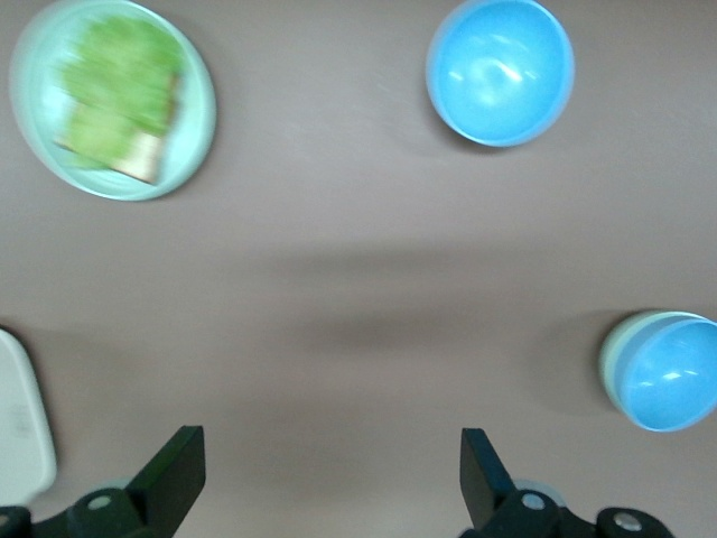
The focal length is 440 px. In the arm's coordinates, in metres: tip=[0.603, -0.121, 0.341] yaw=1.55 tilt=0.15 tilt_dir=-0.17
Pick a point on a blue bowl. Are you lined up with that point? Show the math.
Blue bowl: pixel (501, 62)
Going straight down, the gripper lands at: (359, 256)
Gap right in the image ≈ 0.152 m
Gap up in the image ≈ 0.204 m
Image right, in the arm's axes = (cos(yaw), sin(yaw)) = (cos(1.55), sin(1.55)) = (0.021, 1.000)
Image up, in the arm's axes = (-sin(yaw), cos(yaw)) = (-1.000, 0.021)
Move = gap right × image right + gap up × image up = 0.152 × (0.021, 1.000) + 0.204 × (-1.000, 0.021) = (-0.201, 0.156) m
Target = tip + move = (0.603, -0.121) + (-0.201, 0.156) = (0.402, 0.035) m
Distance to move = √((-0.201)² + 0.156²) = 0.254 m
Lined up (within 0.02 m)? 0.254 ≥ 0.02, so no
